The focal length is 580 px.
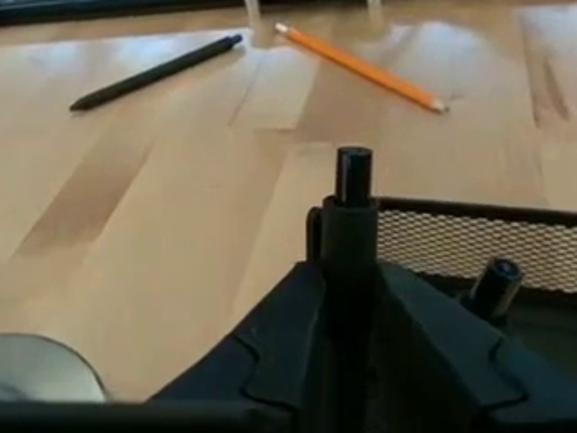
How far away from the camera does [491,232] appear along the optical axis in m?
0.22

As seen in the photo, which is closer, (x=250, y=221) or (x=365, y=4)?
(x=250, y=221)

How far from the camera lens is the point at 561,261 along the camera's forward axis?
21.9cm

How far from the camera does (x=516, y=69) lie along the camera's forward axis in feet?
1.23

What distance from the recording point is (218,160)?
0.36 meters

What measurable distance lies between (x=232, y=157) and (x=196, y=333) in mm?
130

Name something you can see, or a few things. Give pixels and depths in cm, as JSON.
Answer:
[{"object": "dark pen", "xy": [159, 72], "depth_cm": 44.8}]

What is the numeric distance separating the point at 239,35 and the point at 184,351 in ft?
0.97

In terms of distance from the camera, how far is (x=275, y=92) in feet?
1.33

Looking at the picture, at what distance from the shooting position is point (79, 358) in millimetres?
223

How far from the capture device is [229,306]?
0.27 m

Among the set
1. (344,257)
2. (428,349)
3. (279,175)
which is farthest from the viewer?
(279,175)

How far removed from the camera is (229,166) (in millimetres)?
353

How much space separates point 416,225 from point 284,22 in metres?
0.31

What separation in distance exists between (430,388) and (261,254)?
225 mm

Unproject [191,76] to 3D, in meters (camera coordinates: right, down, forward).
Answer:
(-0.075, -0.108, 0.444)

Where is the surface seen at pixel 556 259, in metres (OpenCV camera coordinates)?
(0.100, 0.016, 0.220)

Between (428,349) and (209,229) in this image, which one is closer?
(428,349)
